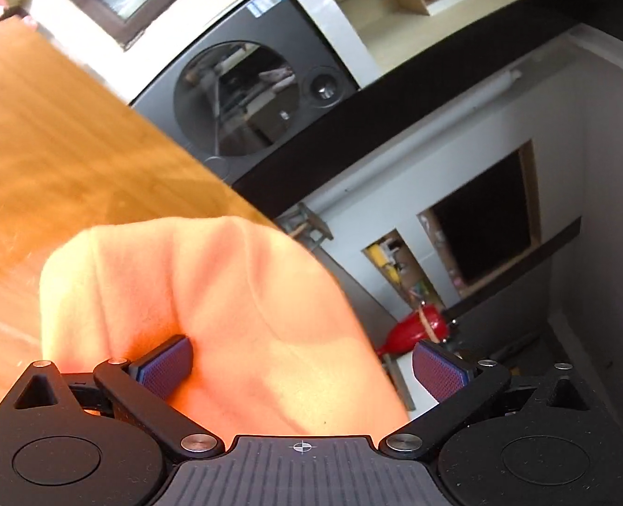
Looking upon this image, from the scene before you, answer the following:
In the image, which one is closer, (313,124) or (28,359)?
(28,359)

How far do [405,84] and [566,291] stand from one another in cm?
589.3

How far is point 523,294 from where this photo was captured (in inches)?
182.91

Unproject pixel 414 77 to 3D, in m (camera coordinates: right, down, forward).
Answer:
(0.498, -0.841, 1.470)

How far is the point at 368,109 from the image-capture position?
1.552 meters

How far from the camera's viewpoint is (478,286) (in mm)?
4086

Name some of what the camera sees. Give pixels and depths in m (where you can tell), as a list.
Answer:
- glossy wooden table (44, 146): 0.172 m
- orange garment (226, 304)

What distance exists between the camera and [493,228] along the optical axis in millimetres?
3344

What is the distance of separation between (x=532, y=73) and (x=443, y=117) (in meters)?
1.029

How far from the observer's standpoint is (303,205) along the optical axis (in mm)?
2078

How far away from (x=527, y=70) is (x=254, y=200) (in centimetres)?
224.2

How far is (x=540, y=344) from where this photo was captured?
6.128 metres

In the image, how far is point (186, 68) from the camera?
118.3cm

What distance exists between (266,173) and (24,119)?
1531 mm

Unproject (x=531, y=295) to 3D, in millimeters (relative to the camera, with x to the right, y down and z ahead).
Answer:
(3543, 663, 4783)

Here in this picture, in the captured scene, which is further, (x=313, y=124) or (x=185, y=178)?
(x=313, y=124)

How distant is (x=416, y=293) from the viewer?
3.941 meters

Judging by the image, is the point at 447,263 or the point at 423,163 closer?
the point at 423,163
